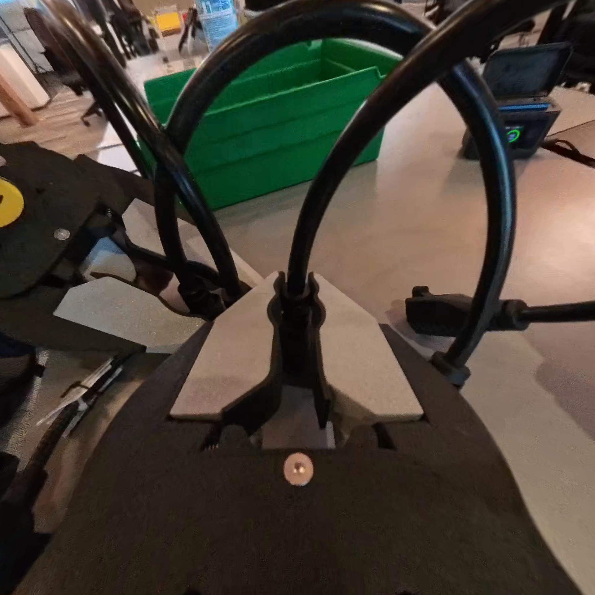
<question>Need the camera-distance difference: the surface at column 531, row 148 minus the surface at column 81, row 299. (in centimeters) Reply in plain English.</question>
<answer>Something like 17.5 centimeters.</answer>
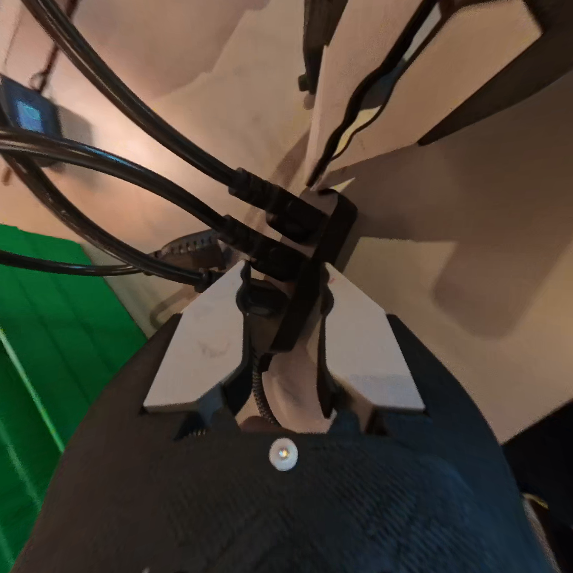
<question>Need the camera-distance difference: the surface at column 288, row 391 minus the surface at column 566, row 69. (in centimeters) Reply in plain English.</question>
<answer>Something like 12.6 centimeters.</answer>
